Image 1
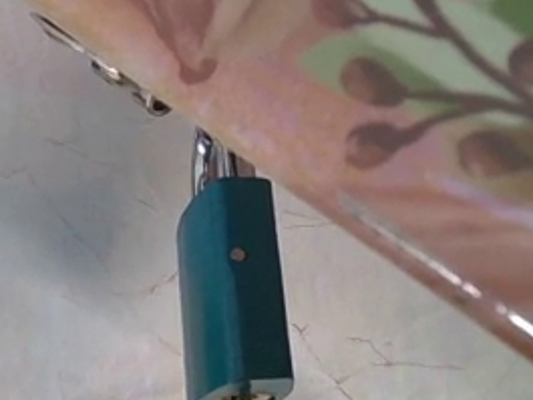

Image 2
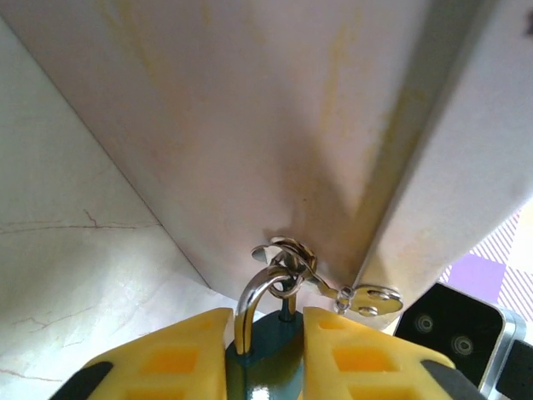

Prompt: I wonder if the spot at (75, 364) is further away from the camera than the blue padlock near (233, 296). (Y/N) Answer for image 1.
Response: Y

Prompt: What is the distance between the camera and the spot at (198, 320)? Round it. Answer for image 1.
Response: 0.09 metres

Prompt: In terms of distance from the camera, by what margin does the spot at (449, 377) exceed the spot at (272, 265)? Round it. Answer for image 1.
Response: 0.05 metres

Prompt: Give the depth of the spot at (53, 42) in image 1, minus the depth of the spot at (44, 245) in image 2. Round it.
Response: 0.18 metres

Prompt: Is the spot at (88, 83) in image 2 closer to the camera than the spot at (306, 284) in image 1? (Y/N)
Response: Y

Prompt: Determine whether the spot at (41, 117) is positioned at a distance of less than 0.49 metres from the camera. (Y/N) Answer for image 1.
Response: Y

